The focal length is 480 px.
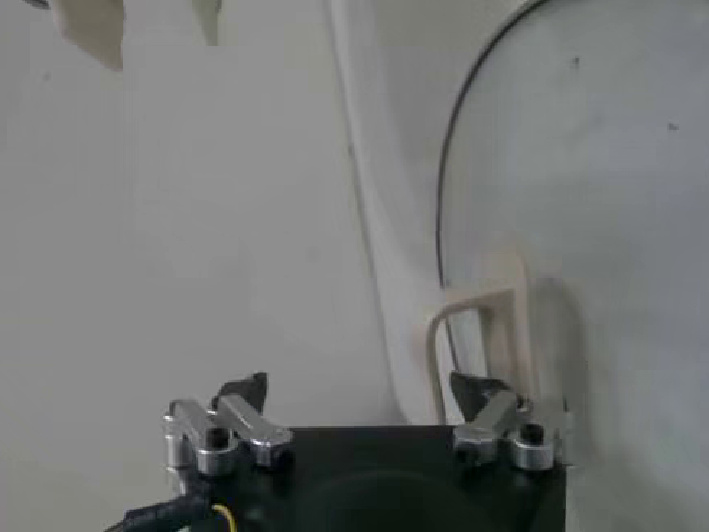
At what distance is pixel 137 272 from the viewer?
539mm

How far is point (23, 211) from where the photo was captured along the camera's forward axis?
19.92 inches

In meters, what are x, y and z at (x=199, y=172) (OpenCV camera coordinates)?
(-0.178, -0.107, 0.538)

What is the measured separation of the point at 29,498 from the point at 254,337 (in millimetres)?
332

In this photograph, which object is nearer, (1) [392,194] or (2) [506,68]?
(2) [506,68]

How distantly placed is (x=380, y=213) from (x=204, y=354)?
0.273 m

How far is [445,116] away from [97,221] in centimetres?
41.9

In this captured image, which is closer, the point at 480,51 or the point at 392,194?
the point at 480,51

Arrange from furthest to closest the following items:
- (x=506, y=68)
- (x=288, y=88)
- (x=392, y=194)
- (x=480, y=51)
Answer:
(x=288, y=88) → (x=392, y=194) → (x=480, y=51) → (x=506, y=68)

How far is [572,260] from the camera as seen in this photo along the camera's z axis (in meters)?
0.194

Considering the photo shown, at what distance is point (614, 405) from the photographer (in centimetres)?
18.7

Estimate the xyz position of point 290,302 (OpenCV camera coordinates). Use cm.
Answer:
(-7.8, 4.5, 58.0)

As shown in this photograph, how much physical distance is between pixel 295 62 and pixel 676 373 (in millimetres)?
501

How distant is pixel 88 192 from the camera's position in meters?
0.517

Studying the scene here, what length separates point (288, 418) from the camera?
59.9 cm

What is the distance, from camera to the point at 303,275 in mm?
578

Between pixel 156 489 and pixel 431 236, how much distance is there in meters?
0.478

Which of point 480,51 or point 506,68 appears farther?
point 480,51

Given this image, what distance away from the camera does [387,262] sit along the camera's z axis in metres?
0.511

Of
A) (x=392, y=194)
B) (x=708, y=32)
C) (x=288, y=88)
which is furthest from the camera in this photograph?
(x=288, y=88)

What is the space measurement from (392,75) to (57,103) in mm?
374

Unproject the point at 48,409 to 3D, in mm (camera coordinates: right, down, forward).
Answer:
(-361, 169, 539)

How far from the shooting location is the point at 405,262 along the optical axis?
1.466 ft
